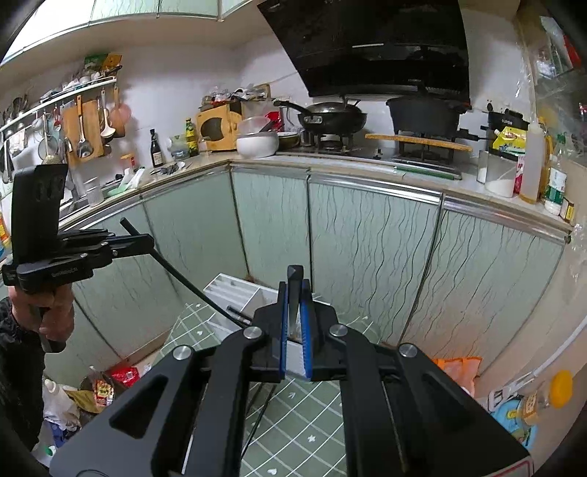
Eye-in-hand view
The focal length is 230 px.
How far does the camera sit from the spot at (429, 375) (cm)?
5.2 cm
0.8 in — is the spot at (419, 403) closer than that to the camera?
no
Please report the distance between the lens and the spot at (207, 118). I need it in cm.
124.4 cm
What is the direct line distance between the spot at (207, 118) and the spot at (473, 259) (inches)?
60.3 in
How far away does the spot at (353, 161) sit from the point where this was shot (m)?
0.712 m
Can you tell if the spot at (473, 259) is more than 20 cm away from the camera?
yes
